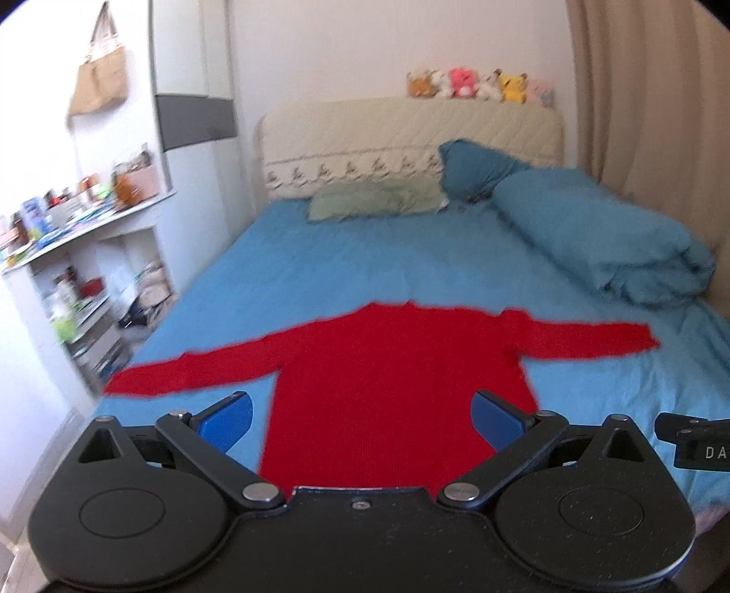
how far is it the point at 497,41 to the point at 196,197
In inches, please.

approx 73.0 in

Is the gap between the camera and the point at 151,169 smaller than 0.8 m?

no

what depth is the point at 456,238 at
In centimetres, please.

Somewhere near 116.2 cm.

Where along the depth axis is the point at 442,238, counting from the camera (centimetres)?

The camera is 117.7 cm from the point at 442,238.

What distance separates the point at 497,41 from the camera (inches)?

Somewhere near 53.4 in.

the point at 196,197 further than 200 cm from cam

no

